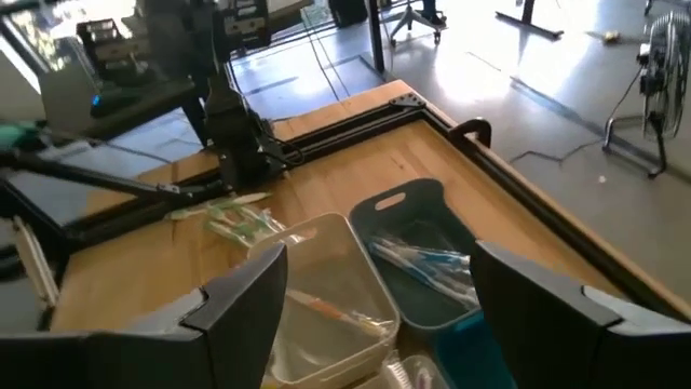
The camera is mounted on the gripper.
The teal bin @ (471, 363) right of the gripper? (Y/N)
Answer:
Y
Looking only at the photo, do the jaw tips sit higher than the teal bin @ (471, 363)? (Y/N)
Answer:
Y
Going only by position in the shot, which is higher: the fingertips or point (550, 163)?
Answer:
point (550, 163)
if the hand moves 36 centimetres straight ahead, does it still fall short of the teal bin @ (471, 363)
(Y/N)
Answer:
N
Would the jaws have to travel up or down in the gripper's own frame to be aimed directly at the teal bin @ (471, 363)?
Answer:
down
